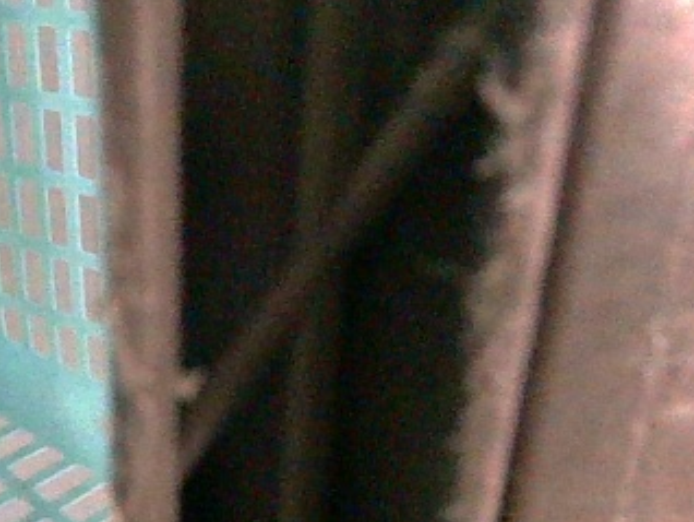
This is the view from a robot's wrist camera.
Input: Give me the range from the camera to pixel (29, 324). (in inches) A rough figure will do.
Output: 12
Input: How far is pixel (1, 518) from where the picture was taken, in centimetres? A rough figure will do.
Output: 26
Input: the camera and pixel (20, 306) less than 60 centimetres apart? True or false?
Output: True
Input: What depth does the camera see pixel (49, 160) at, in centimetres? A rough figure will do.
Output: 27
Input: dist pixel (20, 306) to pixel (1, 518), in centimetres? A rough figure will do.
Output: 7
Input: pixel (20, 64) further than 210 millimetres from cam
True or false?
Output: True
